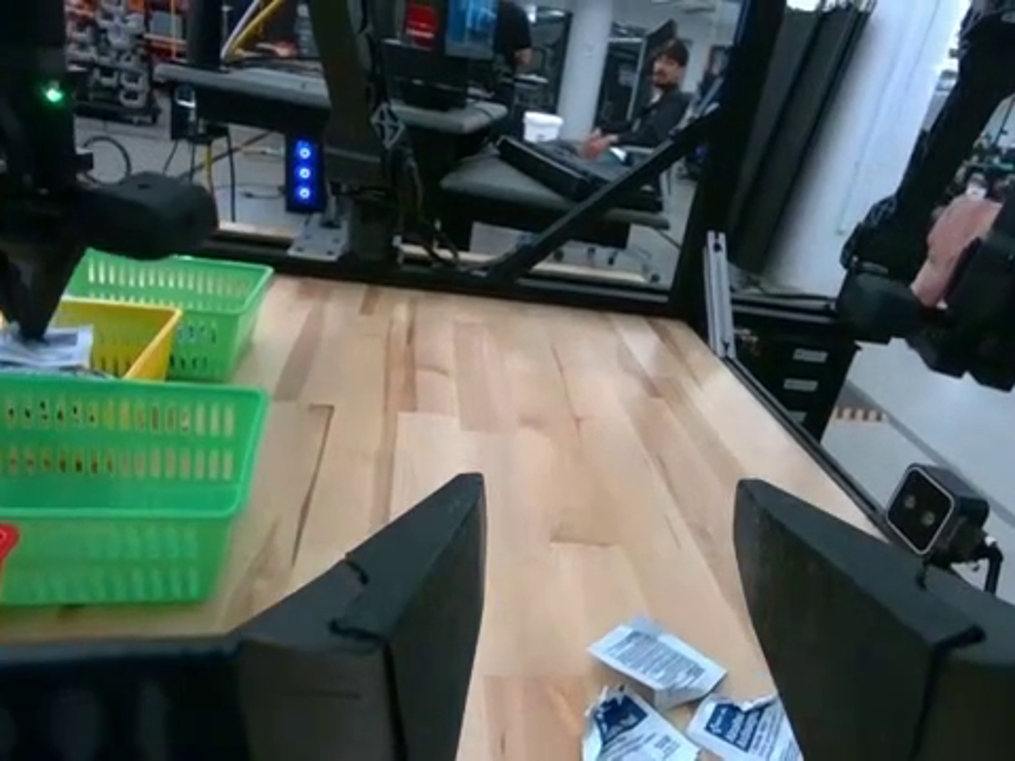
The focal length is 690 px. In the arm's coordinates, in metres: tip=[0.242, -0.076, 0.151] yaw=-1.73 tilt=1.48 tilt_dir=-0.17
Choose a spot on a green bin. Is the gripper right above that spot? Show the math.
Green bin: pixel (106, 463)
Going straight down, the gripper lands: below the picture
Gap right in the picture: about -0.220 m
Gap up in the picture: about 0.209 m
Picture right, in the arm's axes = (cos(yaw), sin(yaw)) = (cos(-1.73), sin(-1.73)) = (-0.159, -0.987)
Picture up, in the arm's axes = (-sin(yaw), cos(yaw)) = (0.987, -0.159)
Move = gap right * picture right + gap up * picture up = -0.220 * (-0.159, -0.987) + 0.209 * (0.987, -0.159) = (0.241, 0.184) m
Goal = tip + move = (0.242, -0.076) + (0.241, 0.184) = (0.483, 0.108) m
Length of the move = sqrt(0.241^2 + 0.184^2) = 0.303 m
Lined up (within 0.02 m)? 0.303 >= 0.02, so no
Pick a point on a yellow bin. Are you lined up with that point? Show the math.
Yellow bin: pixel (134, 326)
Going straight down, the gripper lands: below the picture
Gap right in the picture: about -0.263 m
Gap up in the picture: about 0.318 m
Picture right, in the arm's axes = (cos(yaw), sin(yaw)) = (cos(-1.73), sin(-1.73)) = (-0.159, -0.987)
Picture up, in the arm's axes = (-sin(yaw), cos(yaw)) = (0.987, -0.159)
Move = gap right * picture right + gap up * picture up = -0.263 * (-0.159, -0.987) + 0.318 * (0.987, -0.159) = (0.356, 0.209) m
Goal = tip + move = (0.242, -0.076) + (0.356, 0.209) = (0.598, 0.133) m
Length of the move = sqrt(0.356^2 + 0.209^2) = 0.413 m
Lined up (within 0.02 m)? 0.413 >= 0.02, so no
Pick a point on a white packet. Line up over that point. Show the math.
White packet: pixel (641, 652)
Going straight down, the gripper lands: below the picture
Gap right in the picture: about 0.059 m
Gap up in the picture: about 0.142 m
Picture right, in the arm's axes = (cos(yaw), sin(yaw)) = (cos(-1.73), sin(-1.73)) = (-0.159, -0.987)
Picture up, in the arm's axes = (-sin(yaw), cos(yaw)) = (0.987, -0.159)
Move = gap right * picture right + gap up * picture up = 0.059 * (-0.159, -0.987) + 0.142 * (0.987, -0.159) = (0.131, -0.081) m
Goal = tip + move = (0.242, -0.076) + (0.131, -0.081) = (0.373, -0.157) m
Length of the move = sqrt(0.131^2 + (-0.081)^2) = 0.154 m
Lined up before moving (within 0.02 m)? 0.154 >= 0.02, so no
